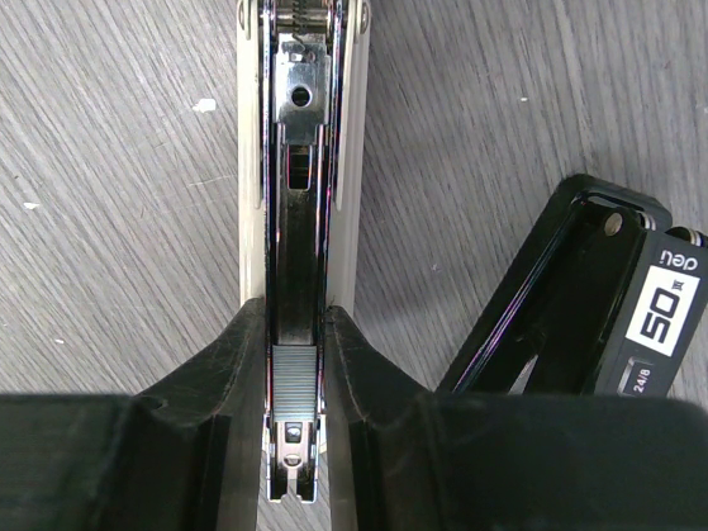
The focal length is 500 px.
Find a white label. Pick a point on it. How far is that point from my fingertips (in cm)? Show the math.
Where the fingertips would meet: pixel (295, 313), depth ≈ 14.9 cm
White label: pixel (666, 294), depth ≈ 11.4 cm
Ahead = object depth - fingertip depth = 11.4 - 14.9 = -3.5 cm
Right of the fingertips ≈ 8.7 cm
Down from the fingertips ≈ -0.8 cm
Straight-line distance = sqrt(ahead^2 + right^2 + down^2) = sqrt((-3.5)^2 + 8.7^2 + (-0.8)^2) = 9.4 cm
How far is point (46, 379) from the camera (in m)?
0.176
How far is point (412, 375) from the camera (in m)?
0.172
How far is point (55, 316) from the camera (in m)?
0.164
